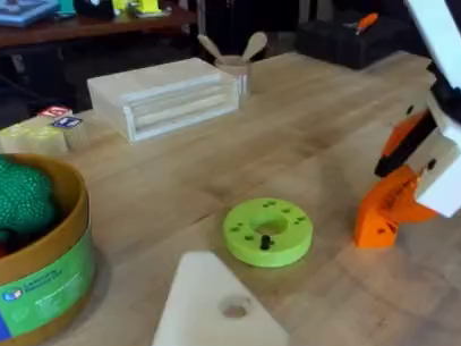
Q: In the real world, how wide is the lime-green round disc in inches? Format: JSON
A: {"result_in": 3.4}
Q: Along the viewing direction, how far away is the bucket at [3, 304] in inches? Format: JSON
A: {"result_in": 10.4}
